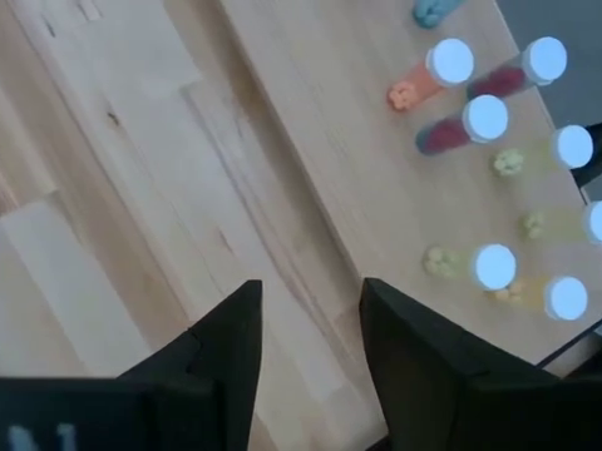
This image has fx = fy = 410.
How wide is the white cap near 485,114, for grasping purposes? [mm] Digits only.
=> 28
Can you tell how far the white cap near 485,114 is from the camera? [mm] Digits only.
=> 235
